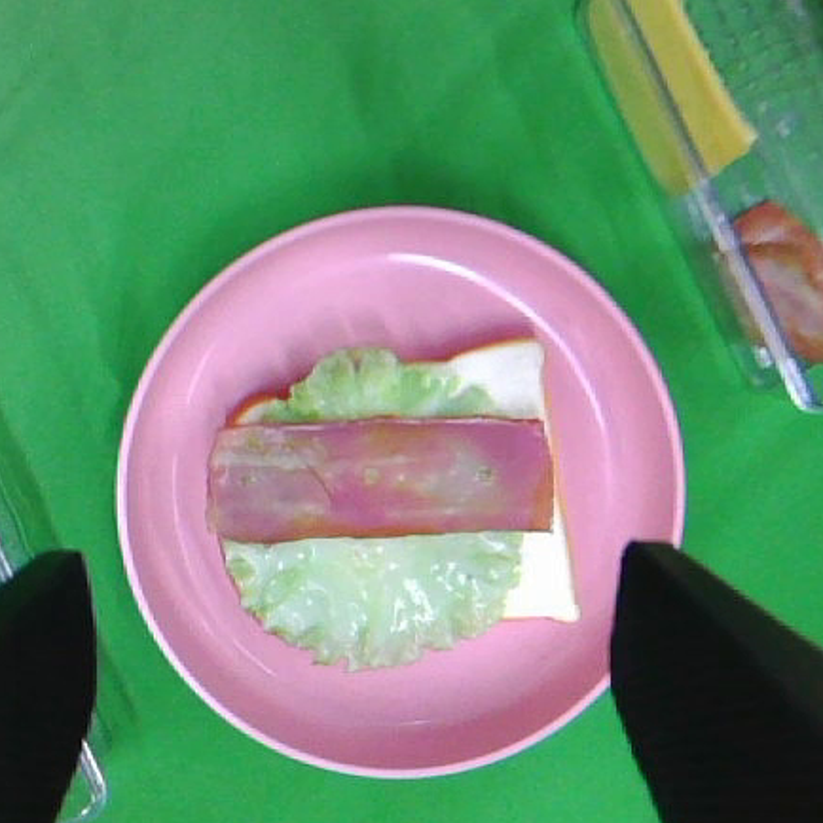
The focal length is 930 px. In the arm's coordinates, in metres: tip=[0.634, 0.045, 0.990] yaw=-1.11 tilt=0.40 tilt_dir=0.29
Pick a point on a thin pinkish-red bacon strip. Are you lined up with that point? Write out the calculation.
Thin pinkish-red bacon strip: at (385, 475)
Where the gripper would land: (293, 468)
Offset right in the picture ≈ 0.034 m
Offset up in the picture ≈ -0.003 m
Picture right, in the arm's axes = (cos(yaw), sin(yaw)) = (cos(-1.11), sin(-1.11)) = (0.445, -0.896)
Picture up, in the arm's axes = (-sin(yaw), cos(yaw)) = (0.896, 0.445)
Move = offset right × picture right + offset up × picture up = 0.034 × (0.445, -0.896) + (-0.003) × (0.896, 0.445) = (0.012, -0.032) m
Goal = tip + move = (0.634, 0.045) + (0.012, -0.032) = (0.646, 0.013) m
Distance to move = √(0.012² + (-0.032)²) = 0.034 m
Lined up (within 0.02 m)? 0.034 ≥ 0.02, so no
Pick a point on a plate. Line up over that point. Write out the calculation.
Plate: at (412, 279)
Where the gripper would land: (293, 468)
Offset right in the picture ≈ 0.046 m
Offset up in the picture ≈ 0.072 m
Picture right, in the arm's axes = (cos(yaw), sin(yaw)) = (cos(-1.11), sin(-1.11)) = (0.445, -0.896)
Picture up, in the arm's axes = (-sin(yaw), cos(yaw)) = (0.896, 0.445)
Move = offset right × picture right + offset up × picture up = 0.046 × (0.445, -0.896) + 0.072 × (0.896, 0.445) = (0.085, -0.009) m
Goal = tip + move = (0.634, 0.045) + (0.085, -0.009) = (0.719, 0.036) m
Distance to move = √(0.085² + (-0.009)²) = 0.085 m
Lined up before the move (within 0.02 m)? 0.085 ≥ 0.02, so no
